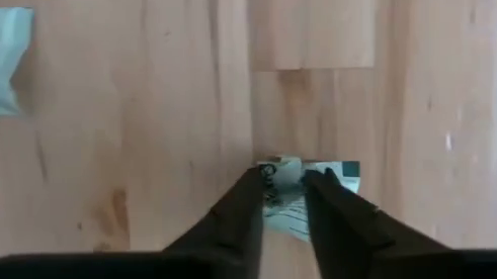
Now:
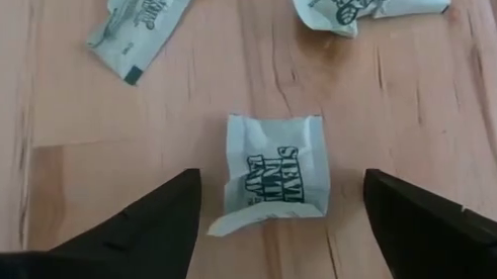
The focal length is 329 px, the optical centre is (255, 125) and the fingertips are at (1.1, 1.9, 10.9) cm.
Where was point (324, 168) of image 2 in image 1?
[12, 66]
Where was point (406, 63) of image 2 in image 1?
out of view
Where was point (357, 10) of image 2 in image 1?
out of view
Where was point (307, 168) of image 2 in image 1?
out of view
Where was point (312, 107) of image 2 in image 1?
out of view
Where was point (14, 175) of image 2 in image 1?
out of view
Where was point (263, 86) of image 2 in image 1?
out of view
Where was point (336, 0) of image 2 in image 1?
out of view
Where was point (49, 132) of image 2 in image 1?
out of view
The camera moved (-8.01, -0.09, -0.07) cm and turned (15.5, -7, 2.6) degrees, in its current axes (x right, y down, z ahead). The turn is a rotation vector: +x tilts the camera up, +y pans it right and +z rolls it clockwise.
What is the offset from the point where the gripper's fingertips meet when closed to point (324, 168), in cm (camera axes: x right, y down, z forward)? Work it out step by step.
Match in image 1: (12, 66)
Lens distortion: small
Without the rotation = (12, 66) rotated by (-15.5, 7, -2.6) degrees = (70, 166)
Shift in x = 70 - 324 = -254 px
Pixels from centre = 70 - 255 = -185 px
Depth = (focal length * move right - pixels from centre * move ahead) / shift = (329 * (-8.01) - (-185) * (-0.07)) / (-254) = (-2635.29 - 12.95) / (-254) = -2648.24 / (-254) = 10.4 cm
Right of the camera = (x - centre x) * depth / focal length = (324 - 255) * 10.4 / 329 = 2.2 cm
Down from the camera = (y - centre y) * depth / focal length = (168 - 125) * 10.4 / 329 = 1.4 cm
Offset = (right, down, depth) - fingertips = (2.2, 1.4, 10.4) - (1.1, 1.9, 10.9) = (1.1, -0.5, -0.5) cm
Is that point where the fingertips would close? yes
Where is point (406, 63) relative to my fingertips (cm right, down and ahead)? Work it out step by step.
Match in image 1: out of view, so can't triangulate
Estimated depth ~ 11.7 cm
Right of the camera = (x - centre x) * depth / focal length = (406 - 255) * 11.7 / 329 = 5.4 cm
Down from the camera = (y - centre y) * depth / focal length = (63 - 125) * 11.7 / 329 = -2.2 cm
Offset = (right, down, depth) - fingertips = (5.4, -2.2, 11.7) - (1.1, 1.9, 10.9) = (4.3, -4.1, 0.8) cm
Is that point where the fingertips would close? no
